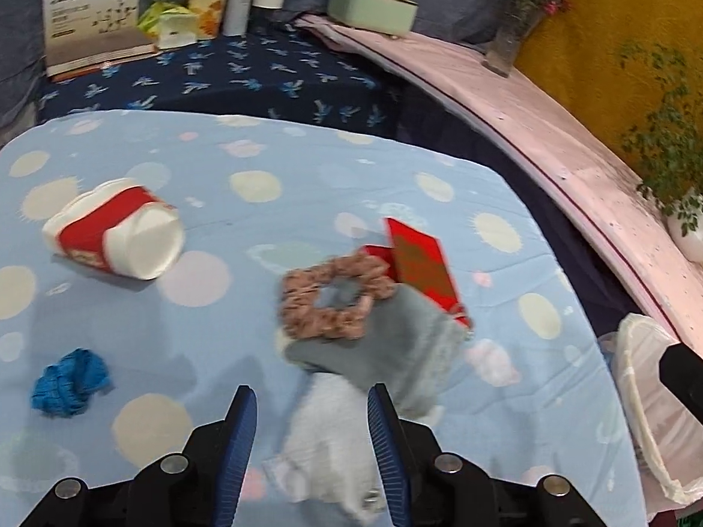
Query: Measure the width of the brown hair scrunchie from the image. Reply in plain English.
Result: roughly 7.6 cm
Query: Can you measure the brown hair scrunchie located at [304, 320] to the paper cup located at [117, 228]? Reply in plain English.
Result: I'd say 12.8 cm.
